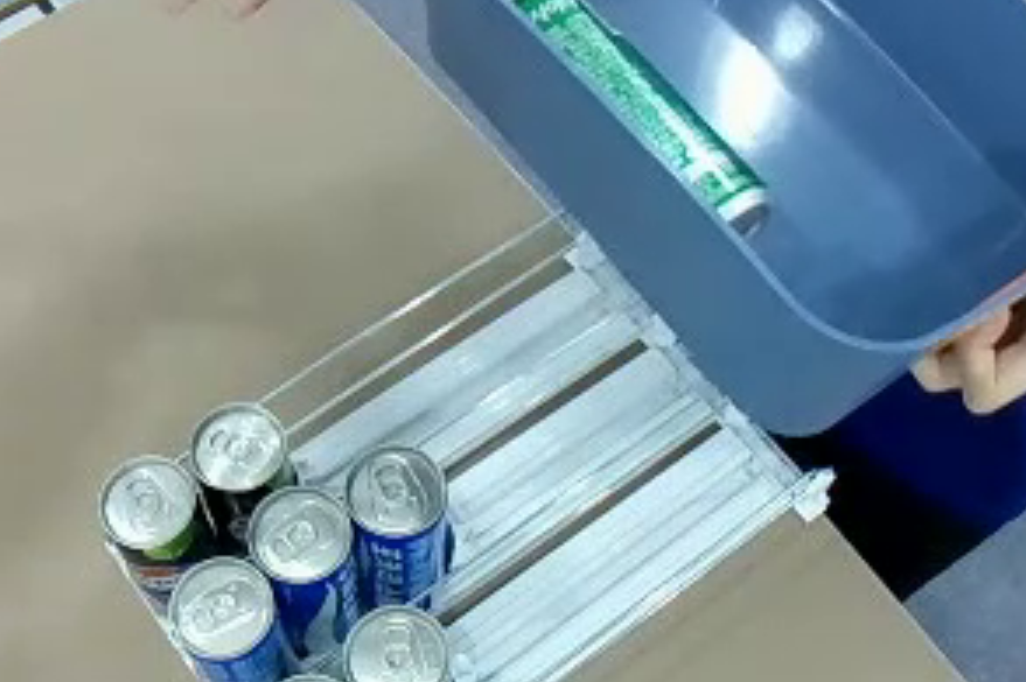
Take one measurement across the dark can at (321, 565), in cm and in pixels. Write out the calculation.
Real size ≈ 4.1 cm
Edge pixels: (274, 585), (352, 554)
Size in the image = sqrt((352 - 274)^2 + (585 - 554)^2) = 84 px
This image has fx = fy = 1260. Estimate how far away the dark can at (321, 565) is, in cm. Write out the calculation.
Distance from the camera = focal length * real size / size in the image = 1260 * 4.1 / 84 = 61.5 cm
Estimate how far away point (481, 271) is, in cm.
84.3
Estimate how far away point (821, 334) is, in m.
0.421
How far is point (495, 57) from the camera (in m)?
0.477
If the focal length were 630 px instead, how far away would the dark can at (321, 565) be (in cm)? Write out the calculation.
Distance from the camera = focal length * real size / size in the image = 630 * 4.1 / 84 = 30.8 cm
